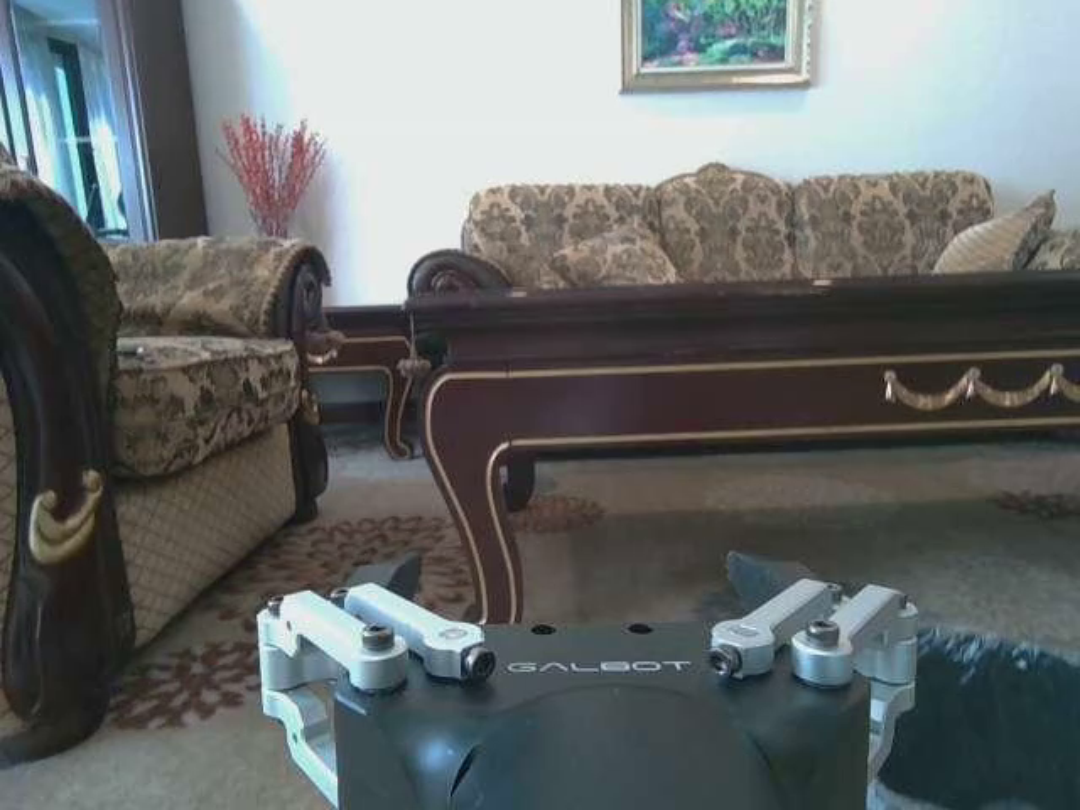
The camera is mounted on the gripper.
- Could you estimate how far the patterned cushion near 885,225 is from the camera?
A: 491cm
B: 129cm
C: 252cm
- C
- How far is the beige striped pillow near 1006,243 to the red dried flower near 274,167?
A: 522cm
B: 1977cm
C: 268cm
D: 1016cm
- C
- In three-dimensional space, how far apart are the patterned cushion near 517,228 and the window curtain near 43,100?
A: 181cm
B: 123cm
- A
